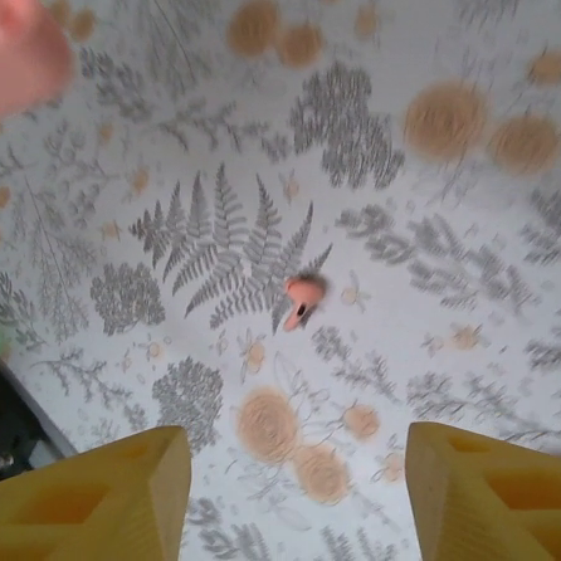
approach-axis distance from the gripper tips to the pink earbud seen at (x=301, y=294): 0.166 m.
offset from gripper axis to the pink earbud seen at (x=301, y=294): 0.005 m to the right and 0.060 m down.
